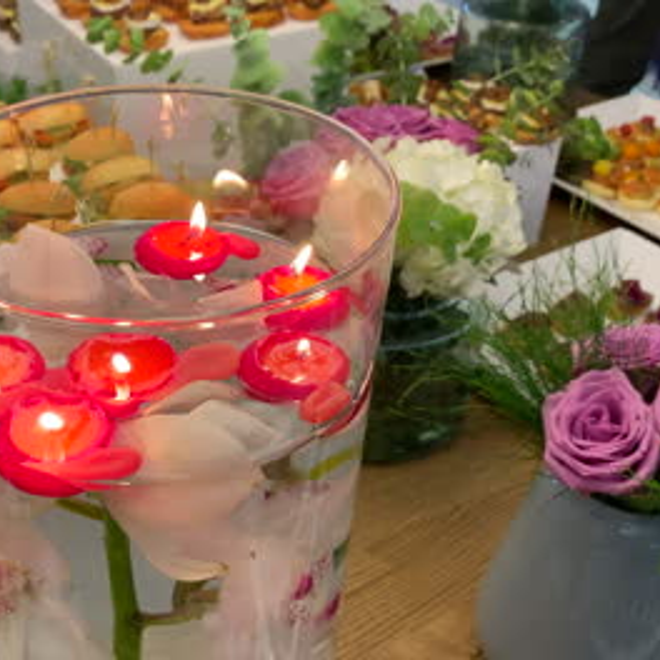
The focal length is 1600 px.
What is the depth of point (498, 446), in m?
1.021
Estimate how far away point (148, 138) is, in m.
0.743
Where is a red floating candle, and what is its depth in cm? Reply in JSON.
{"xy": [58, 446], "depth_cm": 59.3}
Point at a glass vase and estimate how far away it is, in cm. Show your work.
Location: (416, 381)
Opposite edges: (398, 461), (431, 301)
Span in the image = √((431 - 398)² + (461 - 301)²) = 163 px
Physical span ≈ 10.0 cm
Distance from the camera = focal length · physical span / span in the image = 1600 · 10.0 / 163 = 98.2 cm
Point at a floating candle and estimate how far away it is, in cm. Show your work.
Location: (191, 248)
Opposite edges: (136, 251), (258, 246)
Span in the image = √((258 - 136)² + (251 - 246)²) = 122 px
Physical span ≈ 5.4 cm
Distance from the camera = focal length · physical span / span in the image = 1600 · 5.4 / 122 = 70.8 cm
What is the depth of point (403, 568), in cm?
93.5
